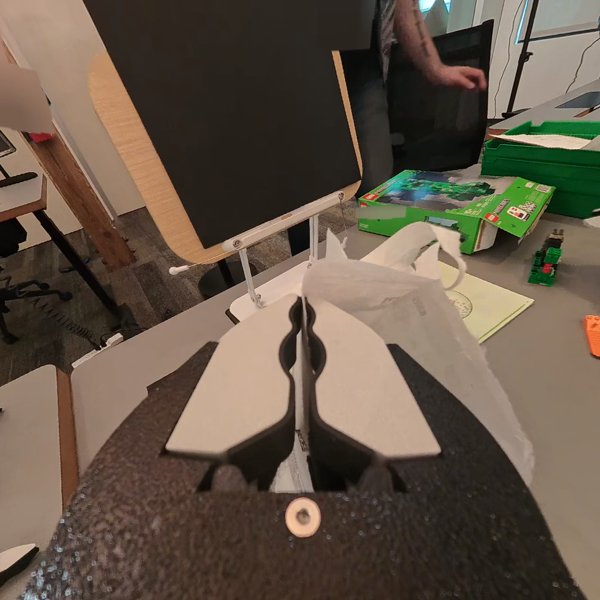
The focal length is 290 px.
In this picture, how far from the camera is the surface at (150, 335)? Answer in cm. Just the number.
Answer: 53.2
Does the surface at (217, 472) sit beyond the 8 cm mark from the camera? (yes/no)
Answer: no
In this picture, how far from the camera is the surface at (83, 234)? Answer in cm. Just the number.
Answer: 305.7
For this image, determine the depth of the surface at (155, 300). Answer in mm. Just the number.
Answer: 1848
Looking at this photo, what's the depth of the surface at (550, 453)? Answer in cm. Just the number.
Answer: 28.5
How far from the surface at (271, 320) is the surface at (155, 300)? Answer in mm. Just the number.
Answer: 1967
